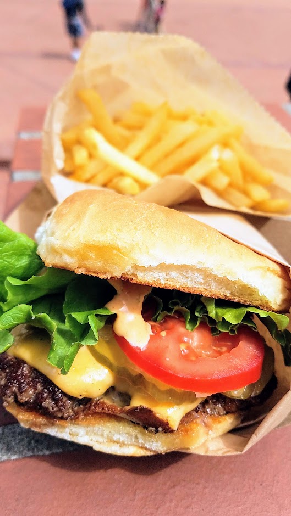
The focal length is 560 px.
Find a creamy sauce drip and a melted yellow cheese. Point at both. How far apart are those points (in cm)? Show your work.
Creamy sauce drip: pixel (130, 312), depth ~ 24.1 cm
Melted yellow cheese: pixel (94, 374), depth ~ 24.0 cm
Difference across the image ~ 3.1 cm
Depth difference = 24.1 - 24.0 = 0.1 cm
Total distance = sqrt(difference across the image**2 + depth difference**2) = sqrt(3.1**2 + 0.1**2) = 3.1 cm
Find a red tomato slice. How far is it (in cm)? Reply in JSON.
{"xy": [198, 356], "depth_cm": 23.9}
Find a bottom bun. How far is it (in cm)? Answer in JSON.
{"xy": [127, 431], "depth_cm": 24.4}
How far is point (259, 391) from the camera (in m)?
0.254
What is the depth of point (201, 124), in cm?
35.6
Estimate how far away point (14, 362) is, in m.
0.245
